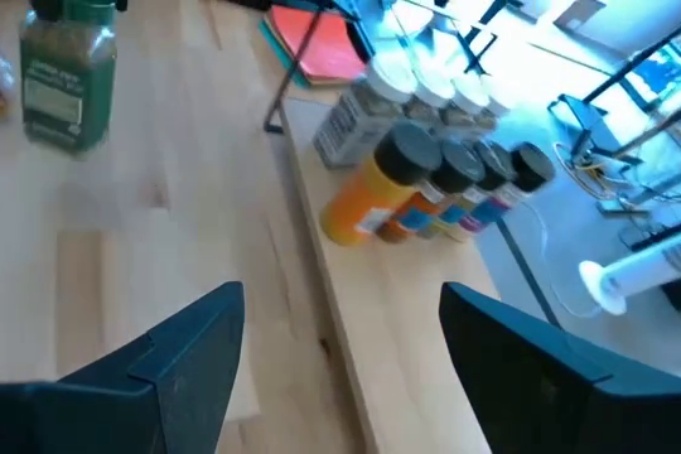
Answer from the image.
Estimate how much forward motion is left before the fingertips come level with the green-lidded jar at (67, 27).
Options: 15.4 cm | 7.5 cm | 3.7 cm | 1.8 cm
Answer:
15.4 cm
In gripper-forward terms, how far away is the orange jar at (381, 184) from the tips?
Options: 19.5 cm | 9.8 cm | 38.5 cm | 5.0 cm
Answer:
19.5 cm
Does the green-lidded jar at (67, 27) appear on the left or right relative to the tool tip?
Options: left | right
Answer:
left
teleop check: sideways distance from claw to the orange jar at (381, 184)?
Options: 4.5 cm left | 4.5 cm right
Answer:
4.5 cm right
